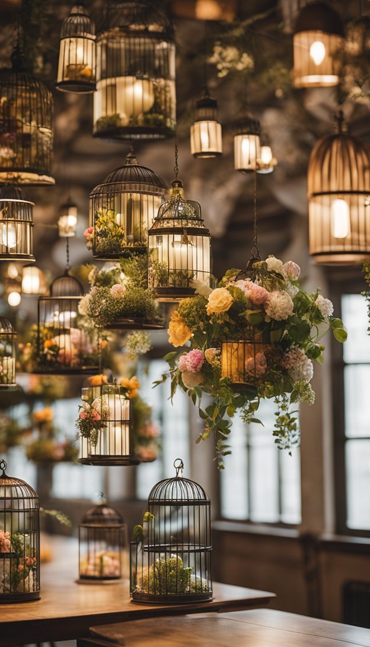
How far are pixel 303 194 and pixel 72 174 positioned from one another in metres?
3.18

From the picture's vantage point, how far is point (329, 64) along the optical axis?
15.7 feet

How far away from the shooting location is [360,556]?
26.3ft

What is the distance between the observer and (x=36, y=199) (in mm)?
10092

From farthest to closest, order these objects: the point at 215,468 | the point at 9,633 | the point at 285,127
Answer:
the point at 215,468 > the point at 285,127 > the point at 9,633

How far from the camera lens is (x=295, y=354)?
492 centimetres

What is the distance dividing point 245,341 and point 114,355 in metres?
4.50

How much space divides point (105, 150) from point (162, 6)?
3.36 meters

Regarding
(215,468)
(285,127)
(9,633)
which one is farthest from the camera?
(215,468)

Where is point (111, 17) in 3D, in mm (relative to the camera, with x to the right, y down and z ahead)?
(-548, -2274, 7434)

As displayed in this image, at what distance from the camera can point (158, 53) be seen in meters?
6.06

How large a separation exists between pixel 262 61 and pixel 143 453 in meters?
3.37

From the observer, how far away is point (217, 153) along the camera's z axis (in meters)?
6.57

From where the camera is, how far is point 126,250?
5596 millimetres

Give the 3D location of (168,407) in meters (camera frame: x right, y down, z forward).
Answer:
(-0.19, 0.94, 11.23)

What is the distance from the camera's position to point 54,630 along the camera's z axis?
5178mm

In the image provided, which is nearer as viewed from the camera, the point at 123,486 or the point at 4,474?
the point at 4,474

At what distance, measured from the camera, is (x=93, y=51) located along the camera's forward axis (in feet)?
19.2

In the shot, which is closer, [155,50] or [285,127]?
[155,50]

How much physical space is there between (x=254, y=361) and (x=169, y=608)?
152 cm

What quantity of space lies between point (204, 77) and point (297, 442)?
386 centimetres

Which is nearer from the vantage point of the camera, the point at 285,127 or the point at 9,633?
the point at 9,633

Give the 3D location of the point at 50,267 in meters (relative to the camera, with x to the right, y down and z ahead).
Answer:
(-1.64, -0.68, 12.22)
